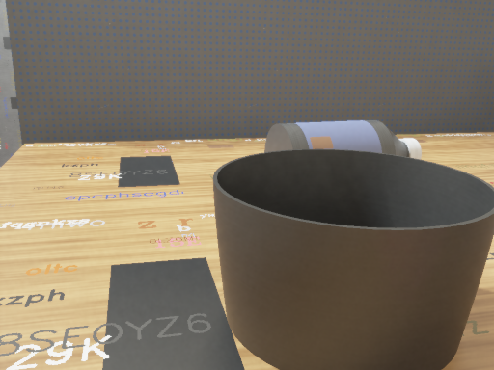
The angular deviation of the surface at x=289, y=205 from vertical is 6 degrees.
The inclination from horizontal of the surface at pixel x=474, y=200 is 86 degrees.
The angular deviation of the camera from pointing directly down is 73 degrees.
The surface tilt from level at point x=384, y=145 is 60 degrees.
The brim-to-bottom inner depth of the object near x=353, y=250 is 2.7 inches.
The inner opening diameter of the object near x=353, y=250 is 5.1 inches.
